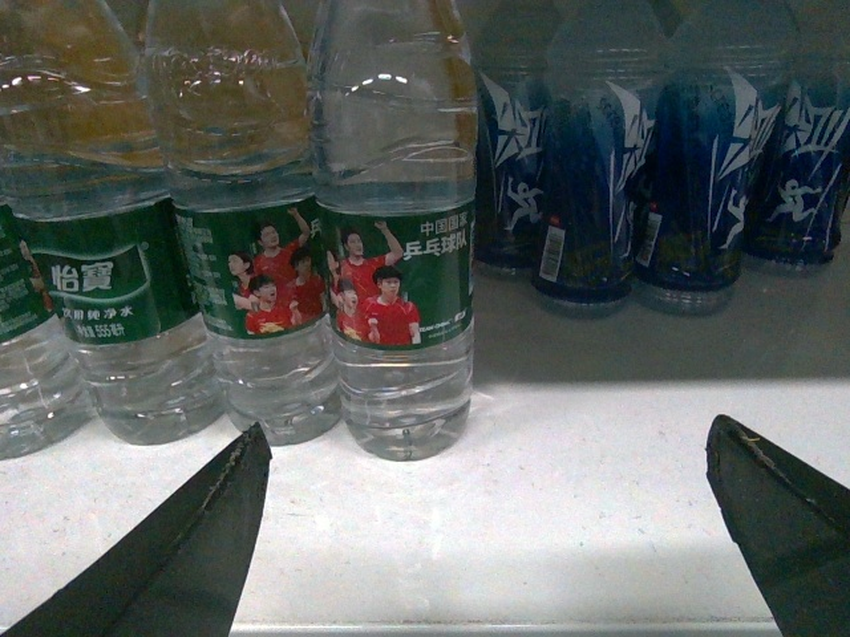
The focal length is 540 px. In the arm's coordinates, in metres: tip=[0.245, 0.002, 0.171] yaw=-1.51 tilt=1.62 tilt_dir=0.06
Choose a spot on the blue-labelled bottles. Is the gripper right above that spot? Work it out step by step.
Blue-labelled bottles: at (624, 186)
Where the gripper would land: below the image
Error right in the image ≈ 0.107 m
Error up in the image ≈ 0.247 m
Image right, in the arm's axes = (cos(yaw), sin(yaw)) = (cos(-1.51), sin(-1.51)) = (0.061, -0.998)
Image up, in the arm's axes = (-sin(yaw), cos(yaw)) = (0.998, 0.061)
Move = error right * image right + error up * image up = 0.107 * (0.061, -0.998) + 0.247 * (0.998, 0.061) = (0.253, -0.092) m
Target = tip + move = (0.245, 0.002) + (0.253, -0.092) = (0.498, -0.090) m
Distance to move = sqrt(0.253^2 + (-0.092)^2) = 0.269 m
Lined up (within 0.02 m)? 0.269 >= 0.02, so no
